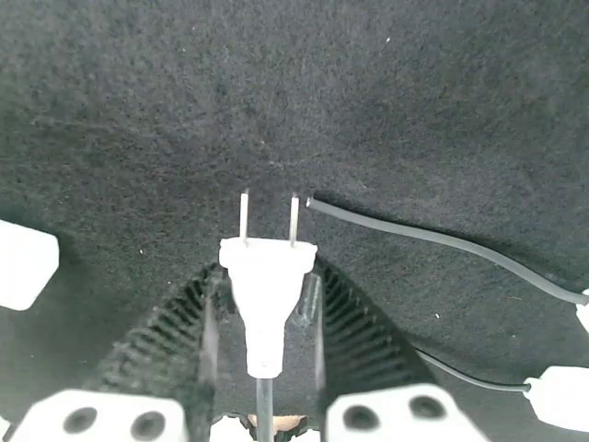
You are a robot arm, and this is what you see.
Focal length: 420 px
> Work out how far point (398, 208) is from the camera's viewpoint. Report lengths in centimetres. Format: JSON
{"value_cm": 17.1}
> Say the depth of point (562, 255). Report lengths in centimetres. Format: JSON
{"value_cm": 18.0}
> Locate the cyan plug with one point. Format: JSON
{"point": null}
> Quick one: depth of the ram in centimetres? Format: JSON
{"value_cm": null}
